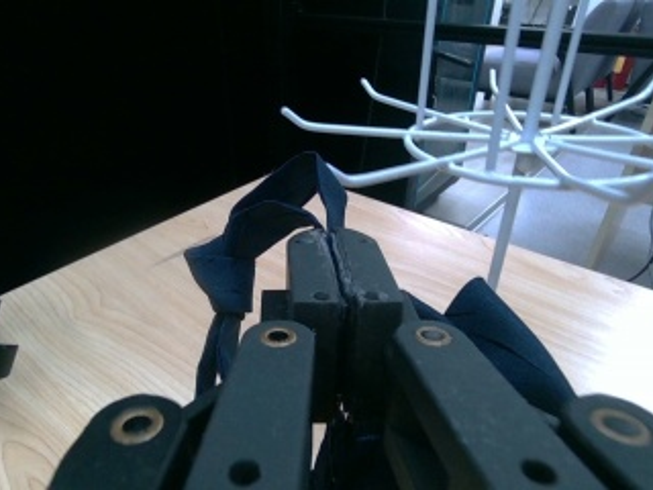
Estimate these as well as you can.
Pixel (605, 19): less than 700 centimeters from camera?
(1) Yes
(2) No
(1)

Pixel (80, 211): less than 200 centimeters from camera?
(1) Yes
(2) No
(1)

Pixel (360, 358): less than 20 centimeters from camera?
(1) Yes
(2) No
(1)

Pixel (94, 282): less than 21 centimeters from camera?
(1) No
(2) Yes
(1)

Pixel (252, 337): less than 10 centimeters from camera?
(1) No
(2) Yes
(2)

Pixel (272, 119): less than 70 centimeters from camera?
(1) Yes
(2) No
(2)

